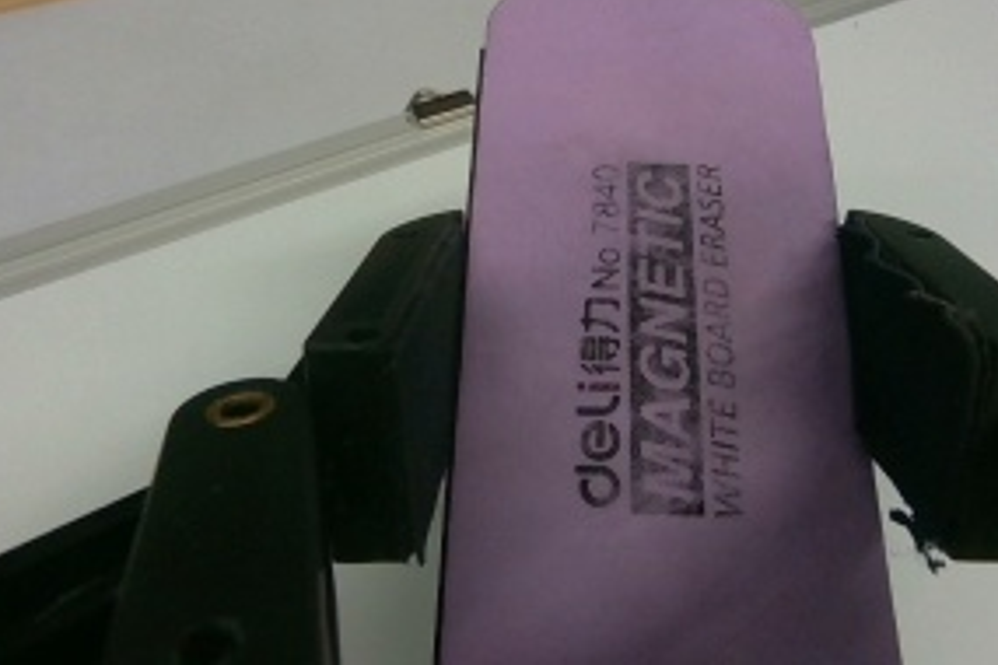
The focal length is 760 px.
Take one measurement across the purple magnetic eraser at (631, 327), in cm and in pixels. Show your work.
Actual span ~ 4.3 cm
Opposite edges: (467, 327), (842, 327)
Span in pixels = 842 - 467 = 375 px
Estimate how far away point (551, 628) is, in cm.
7.4
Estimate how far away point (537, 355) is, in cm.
8.6
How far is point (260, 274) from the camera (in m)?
0.197
